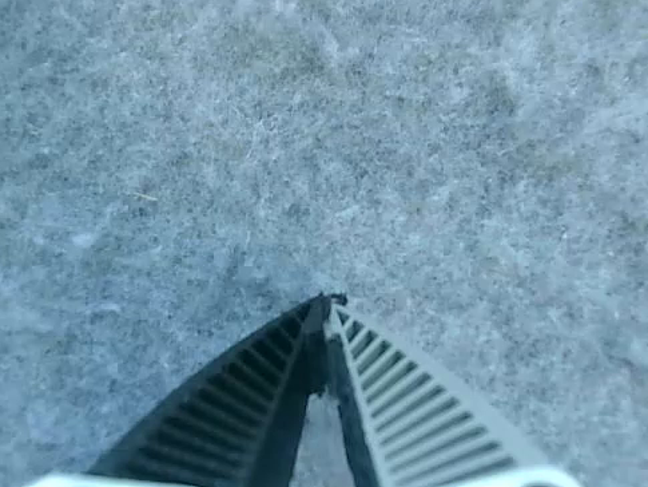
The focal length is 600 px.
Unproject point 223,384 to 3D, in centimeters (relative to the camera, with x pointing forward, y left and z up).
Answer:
(10.2, 1.7, -2.3)

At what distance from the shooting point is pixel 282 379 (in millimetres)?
107

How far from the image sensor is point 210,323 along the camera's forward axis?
139mm

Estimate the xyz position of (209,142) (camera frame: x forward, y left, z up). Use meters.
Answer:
(0.142, 0.027, 0.024)

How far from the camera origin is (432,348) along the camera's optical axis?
0.132m

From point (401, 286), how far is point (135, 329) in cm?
6.2

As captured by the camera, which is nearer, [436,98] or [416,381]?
[416,381]

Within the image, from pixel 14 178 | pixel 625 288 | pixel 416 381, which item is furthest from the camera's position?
pixel 14 178

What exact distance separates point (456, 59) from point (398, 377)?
0.248ft

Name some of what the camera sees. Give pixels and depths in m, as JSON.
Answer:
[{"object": "grey worktop", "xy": [317, 63], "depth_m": 0.140}]

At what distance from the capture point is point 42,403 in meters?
0.143

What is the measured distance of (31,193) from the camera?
14.7cm

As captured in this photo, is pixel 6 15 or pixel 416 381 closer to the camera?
pixel 416 381

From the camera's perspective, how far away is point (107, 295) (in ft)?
0.468

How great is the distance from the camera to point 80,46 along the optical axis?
0.148m

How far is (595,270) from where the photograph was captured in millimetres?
129

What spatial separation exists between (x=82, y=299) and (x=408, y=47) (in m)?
0.096

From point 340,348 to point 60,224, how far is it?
3.02 inches
